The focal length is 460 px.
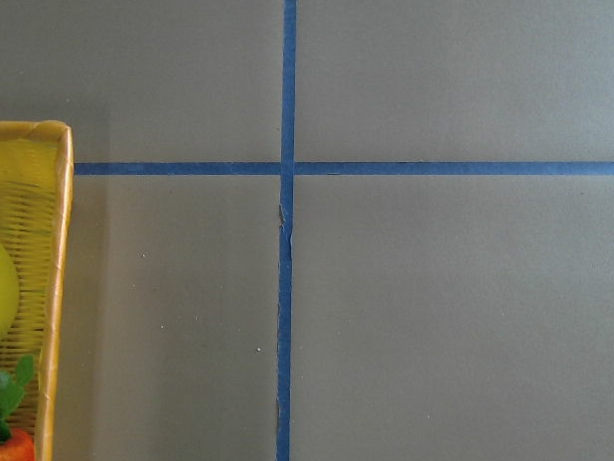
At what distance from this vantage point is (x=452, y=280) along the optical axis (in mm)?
354

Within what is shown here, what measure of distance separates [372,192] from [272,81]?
0.119 meters

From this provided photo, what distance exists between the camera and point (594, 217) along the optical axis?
35.3 centimetres

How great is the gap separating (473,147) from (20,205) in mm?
360

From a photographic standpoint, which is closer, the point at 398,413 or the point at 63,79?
the point at 398,413

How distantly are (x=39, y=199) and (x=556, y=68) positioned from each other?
421 mm

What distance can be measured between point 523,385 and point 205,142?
0.309 m

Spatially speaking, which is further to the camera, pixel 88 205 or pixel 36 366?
pixel 88 205

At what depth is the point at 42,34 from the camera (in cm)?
37.9

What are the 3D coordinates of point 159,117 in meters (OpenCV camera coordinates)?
(-0.119, -0.091, 0.370)

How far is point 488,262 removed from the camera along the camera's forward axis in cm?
35.4

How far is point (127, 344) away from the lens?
0.362 m

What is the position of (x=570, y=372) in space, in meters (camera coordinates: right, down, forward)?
(0.199, 0.107, 0.347)

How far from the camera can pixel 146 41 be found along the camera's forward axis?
0.374 meters

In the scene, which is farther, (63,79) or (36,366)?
(63,79)

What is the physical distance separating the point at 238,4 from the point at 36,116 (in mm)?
190

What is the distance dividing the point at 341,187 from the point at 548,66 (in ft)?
0.618

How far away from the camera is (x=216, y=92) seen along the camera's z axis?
37.0 centimetres

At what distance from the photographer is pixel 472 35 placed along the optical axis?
36.3cm

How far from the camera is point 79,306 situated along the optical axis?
1.195 feet

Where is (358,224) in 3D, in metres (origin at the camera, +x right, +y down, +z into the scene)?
(0.040, -0.005, 0.360)
